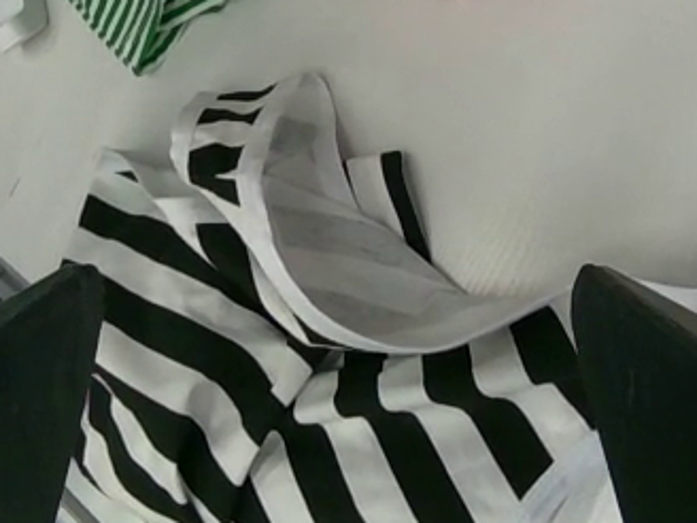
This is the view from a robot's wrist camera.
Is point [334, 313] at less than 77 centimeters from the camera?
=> yes
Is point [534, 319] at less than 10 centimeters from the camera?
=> no
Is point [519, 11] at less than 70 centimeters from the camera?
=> yes
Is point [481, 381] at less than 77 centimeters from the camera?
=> yes
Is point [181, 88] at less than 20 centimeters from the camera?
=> no
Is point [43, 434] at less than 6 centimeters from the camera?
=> no
